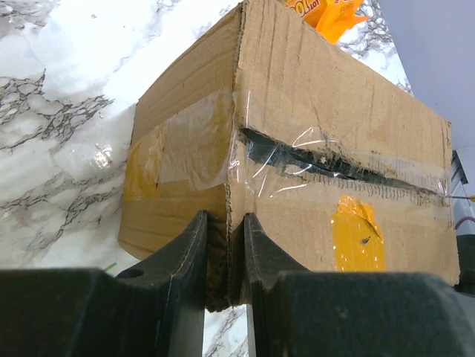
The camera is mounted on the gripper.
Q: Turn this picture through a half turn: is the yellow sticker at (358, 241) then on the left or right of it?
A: left
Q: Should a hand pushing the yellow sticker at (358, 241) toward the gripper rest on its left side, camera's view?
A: no
